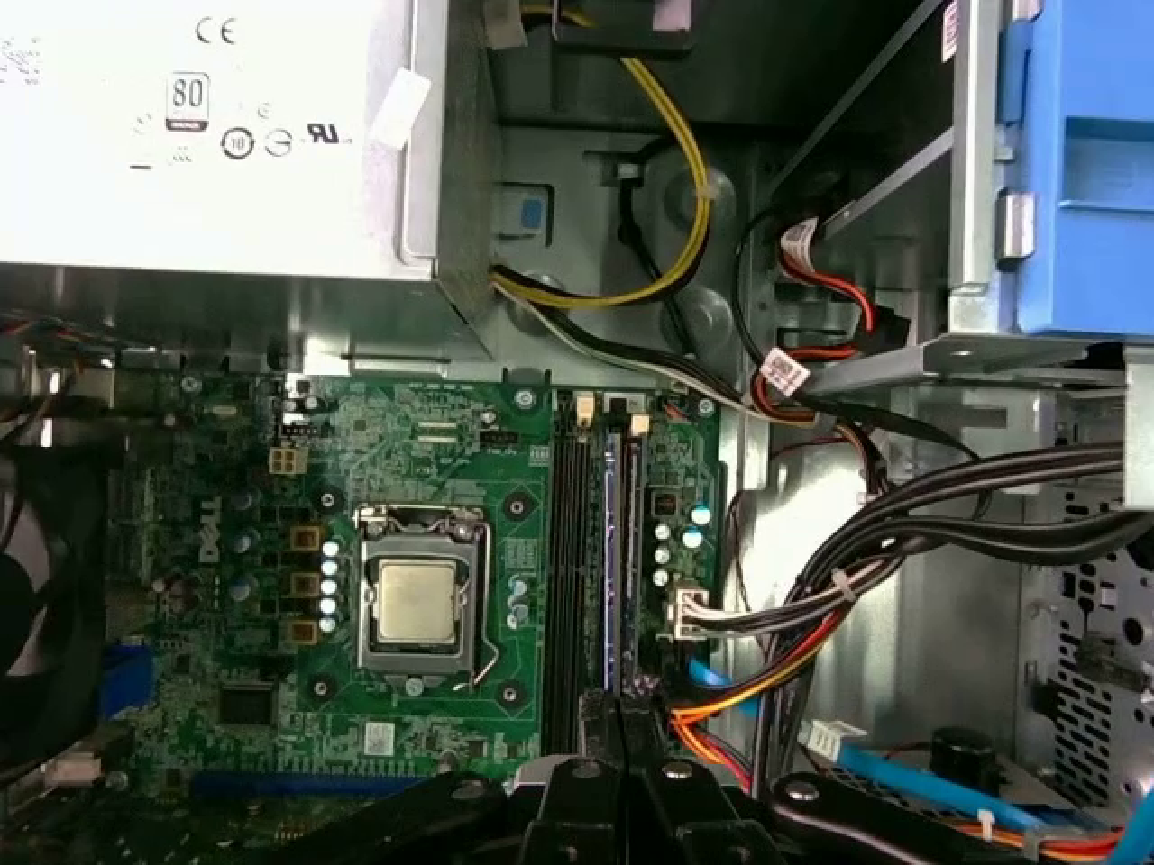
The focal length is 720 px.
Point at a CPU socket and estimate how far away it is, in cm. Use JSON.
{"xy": [422, 554], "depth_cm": 28.0}
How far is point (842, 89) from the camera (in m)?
0.245
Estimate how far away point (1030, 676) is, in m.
0.310
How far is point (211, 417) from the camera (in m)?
0.283
